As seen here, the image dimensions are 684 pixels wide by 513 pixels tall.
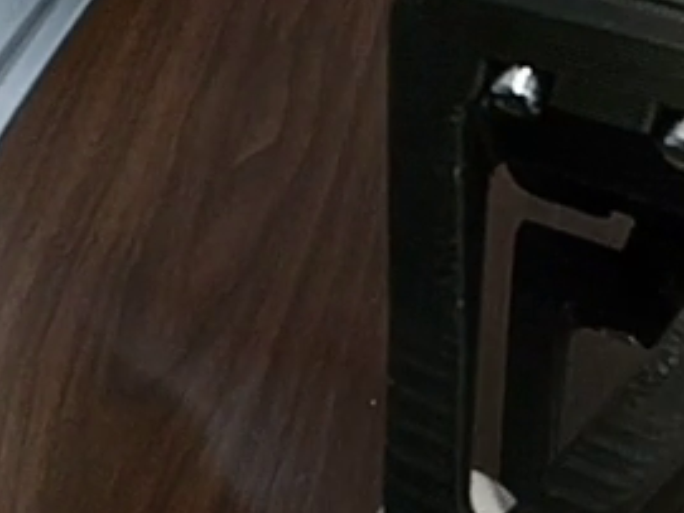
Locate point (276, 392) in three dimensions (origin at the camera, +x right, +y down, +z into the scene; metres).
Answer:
(-0.023, 0.046, 0.291)

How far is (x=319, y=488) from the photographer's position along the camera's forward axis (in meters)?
0.278

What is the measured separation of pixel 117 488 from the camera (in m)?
0.249

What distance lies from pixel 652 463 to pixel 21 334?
0.224 meters

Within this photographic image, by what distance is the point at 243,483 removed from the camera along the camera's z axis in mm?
268

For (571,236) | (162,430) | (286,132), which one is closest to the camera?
(571,236)

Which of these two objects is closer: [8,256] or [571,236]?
[571,236]

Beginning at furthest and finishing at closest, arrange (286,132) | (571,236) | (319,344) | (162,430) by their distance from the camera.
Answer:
(286,132)
(319,344)
(162,430)
(571,236)

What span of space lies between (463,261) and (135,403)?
19.4cm

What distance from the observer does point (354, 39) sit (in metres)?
0.411

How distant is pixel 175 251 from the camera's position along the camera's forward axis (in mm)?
304

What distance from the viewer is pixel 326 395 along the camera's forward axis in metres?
0.300

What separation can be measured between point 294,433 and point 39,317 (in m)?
0.094

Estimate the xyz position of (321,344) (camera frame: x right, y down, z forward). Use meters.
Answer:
(-0.007, 0.032, 0.310)

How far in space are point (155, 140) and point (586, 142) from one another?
0.833 feet

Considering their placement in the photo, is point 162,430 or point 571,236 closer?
point 571,236

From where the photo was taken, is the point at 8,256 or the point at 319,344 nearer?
the point at 8,256

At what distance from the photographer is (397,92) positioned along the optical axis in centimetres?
10.2

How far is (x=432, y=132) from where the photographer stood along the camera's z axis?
0.327 feet

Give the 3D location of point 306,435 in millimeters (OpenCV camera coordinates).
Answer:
(-13, 60, 288)

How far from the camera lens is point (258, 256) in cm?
31.8

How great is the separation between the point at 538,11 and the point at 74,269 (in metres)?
0.222
